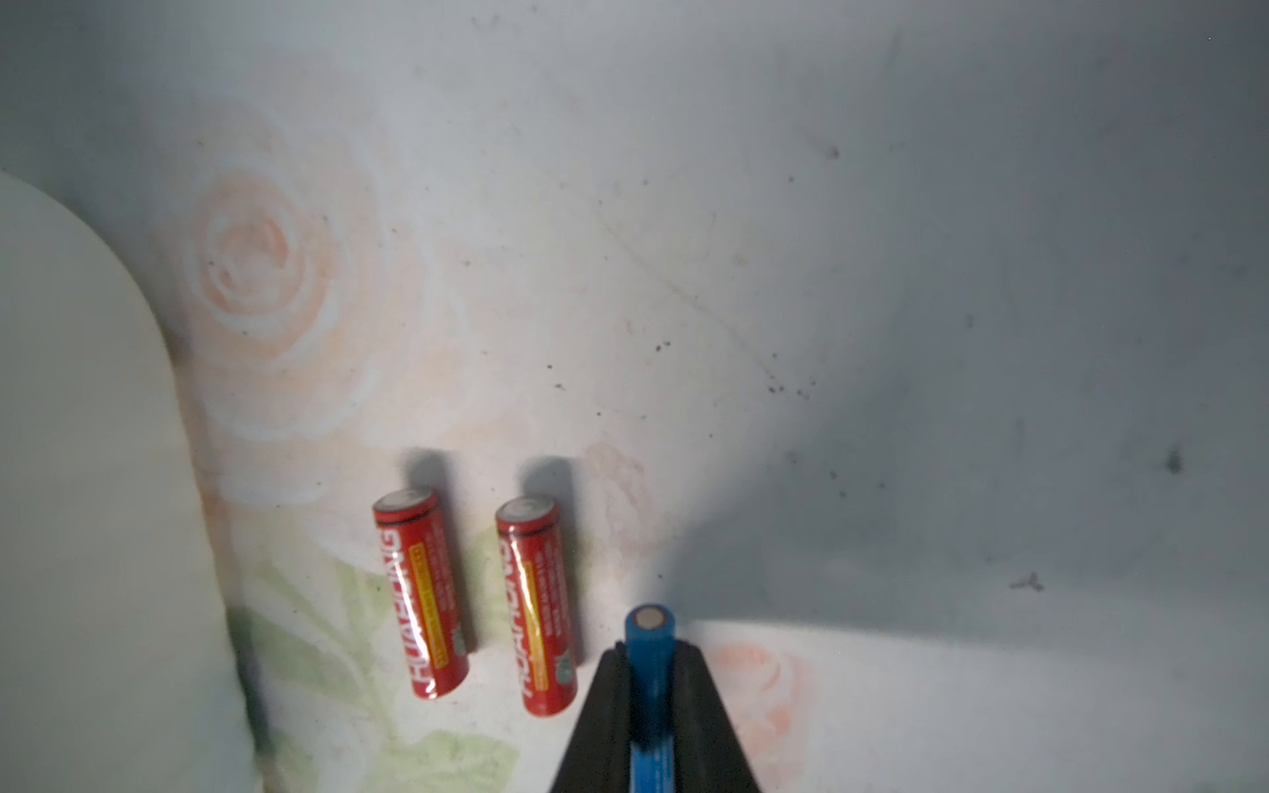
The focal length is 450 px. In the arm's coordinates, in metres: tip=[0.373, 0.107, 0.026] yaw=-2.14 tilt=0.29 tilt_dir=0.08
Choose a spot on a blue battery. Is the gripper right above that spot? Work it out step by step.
Blue battery: at (647, 628)
Spot straight below the gripper: (638, 659)
Error right in the image ≈ 0.002 m
Error up in the image ≈ 0.011 m
Image right, in the arm's axes = (cos(yaw), sin(yaw)) = (cos(-2.14), sin(-2.14)) = (-0.539, -0.842)
Image up, in the arm's axes = (-sin(yaw), cos(yaw)) = (0.842, -0.539)
Move = error right × image right + error up × image up = 0.002 × (-0.539, -0.842) + 0.011 × (0.842, -0.539) = (0.008, -0.008) m
New position = tip + move = (0.373, 0.107) + (0.008, -0.008) = (0.381, 0.099) m
Distance to move = √(0.008² + (-0.008)²) = 0.011 m
Lined up (within 0.02 m)? 0.011 < 0.02, so yes
